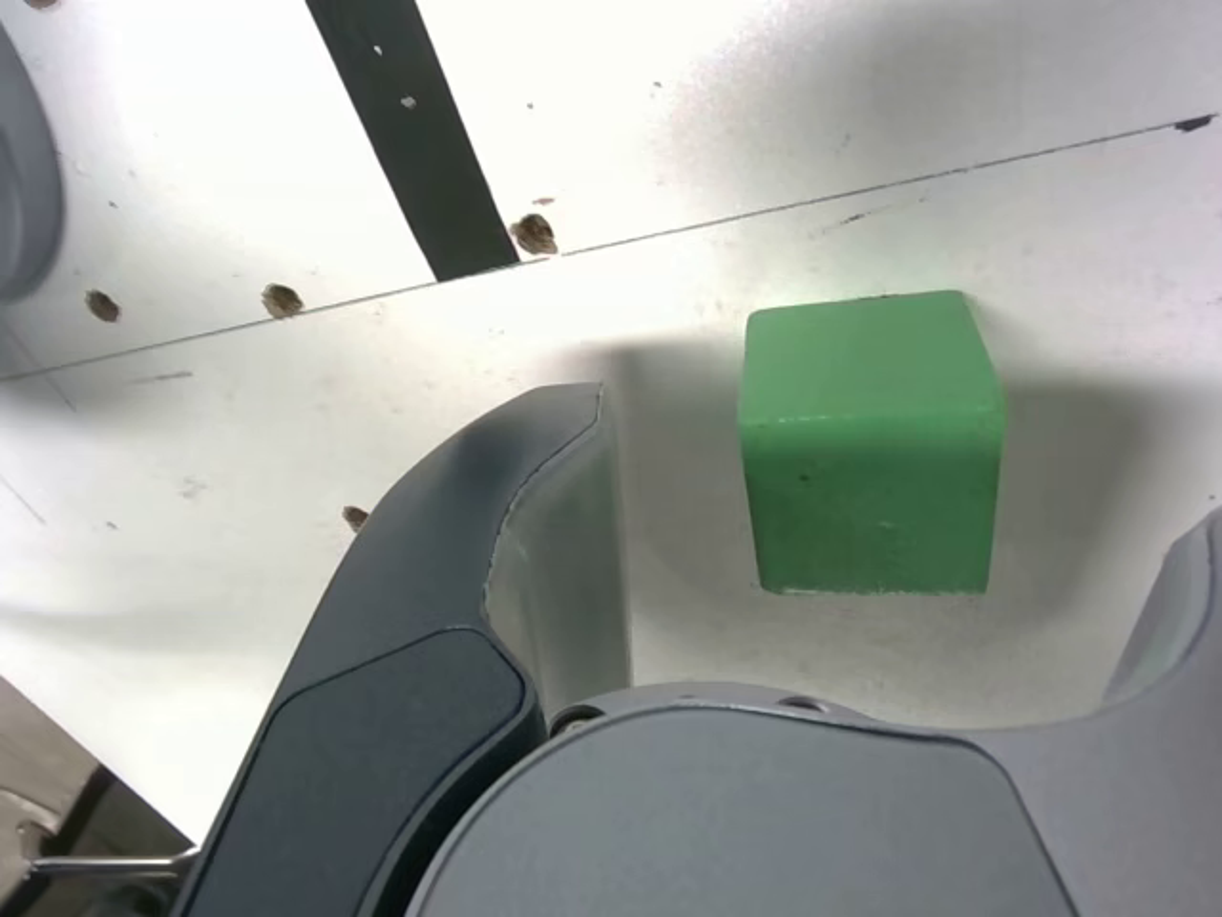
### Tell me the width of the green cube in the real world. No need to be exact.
My estimate is 4 cm.

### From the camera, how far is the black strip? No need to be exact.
Looks like 14 cm.

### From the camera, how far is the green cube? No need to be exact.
Roughly 11 cm from the viewpoint.

